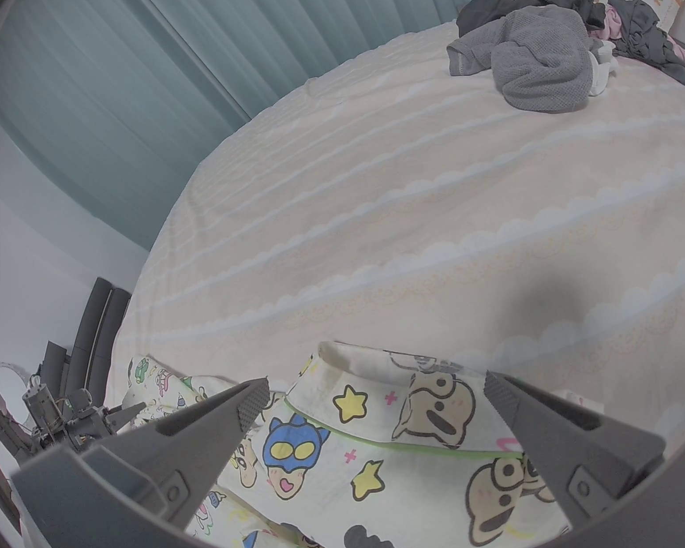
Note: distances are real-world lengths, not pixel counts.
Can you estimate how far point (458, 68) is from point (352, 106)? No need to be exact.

203 millimetres

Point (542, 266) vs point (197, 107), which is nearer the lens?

point (542, 266)

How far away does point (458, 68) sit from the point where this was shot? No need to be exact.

263 millimetres

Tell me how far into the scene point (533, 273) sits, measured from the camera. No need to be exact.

113 millimetres

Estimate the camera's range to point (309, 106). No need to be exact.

528 millimetres

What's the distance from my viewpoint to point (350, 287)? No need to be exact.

182 millimetres

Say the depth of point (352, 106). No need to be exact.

367 millimetres

